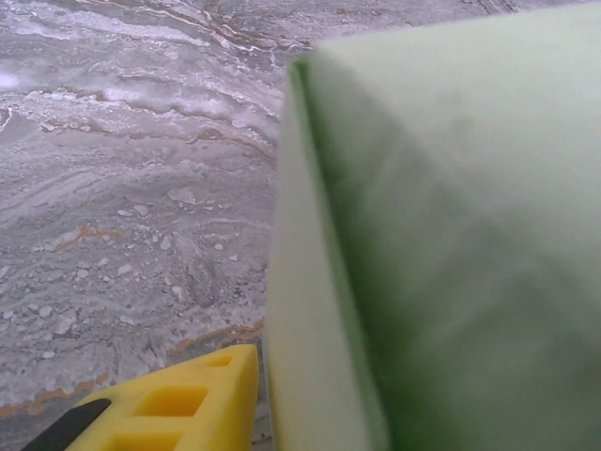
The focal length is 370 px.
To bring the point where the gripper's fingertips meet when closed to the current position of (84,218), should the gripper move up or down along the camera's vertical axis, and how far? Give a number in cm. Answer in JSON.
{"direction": "up", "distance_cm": 3.8}

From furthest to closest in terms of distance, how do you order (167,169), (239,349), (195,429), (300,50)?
(300,50), (167,169), (239,349), (195,429)

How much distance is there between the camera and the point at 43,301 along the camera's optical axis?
4.41 inches

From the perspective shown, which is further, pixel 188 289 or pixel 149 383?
pixel 188 289

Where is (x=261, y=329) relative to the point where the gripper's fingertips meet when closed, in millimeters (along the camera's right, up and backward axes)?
(-16, 1, -28)

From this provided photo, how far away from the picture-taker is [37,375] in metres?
0.102

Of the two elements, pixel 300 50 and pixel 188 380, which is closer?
pixel 188 380

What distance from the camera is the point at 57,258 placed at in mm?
119

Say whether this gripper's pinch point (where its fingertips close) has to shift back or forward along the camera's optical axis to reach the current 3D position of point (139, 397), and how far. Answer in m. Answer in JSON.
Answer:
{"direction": "back", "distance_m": 0.028}

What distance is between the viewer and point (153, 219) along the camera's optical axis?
5.26 inches

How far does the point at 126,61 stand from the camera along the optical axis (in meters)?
0.174

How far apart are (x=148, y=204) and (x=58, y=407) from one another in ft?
0.226

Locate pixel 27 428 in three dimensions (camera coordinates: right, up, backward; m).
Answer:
(-0.072, -0.053, -0.095)

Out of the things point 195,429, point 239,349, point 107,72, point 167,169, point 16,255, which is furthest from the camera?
point 107,72

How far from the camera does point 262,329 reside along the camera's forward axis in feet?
0.392

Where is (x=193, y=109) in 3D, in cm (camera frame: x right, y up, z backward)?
(-5.0, 5.3, -16.6)

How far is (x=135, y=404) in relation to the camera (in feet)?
0.206

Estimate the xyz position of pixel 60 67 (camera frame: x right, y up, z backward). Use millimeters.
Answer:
(-110, 71, -164)

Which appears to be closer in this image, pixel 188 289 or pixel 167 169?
pixel 188 289

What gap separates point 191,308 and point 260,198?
0.051 meters

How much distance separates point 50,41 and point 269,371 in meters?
0.181

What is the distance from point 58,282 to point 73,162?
0.163ft

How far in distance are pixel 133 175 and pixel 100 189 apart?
13 millimetres

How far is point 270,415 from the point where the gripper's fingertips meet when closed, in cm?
2.8

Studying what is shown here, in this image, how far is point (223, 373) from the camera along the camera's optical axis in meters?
0.073

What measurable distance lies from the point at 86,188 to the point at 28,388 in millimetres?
68

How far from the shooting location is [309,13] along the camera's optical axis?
227mm
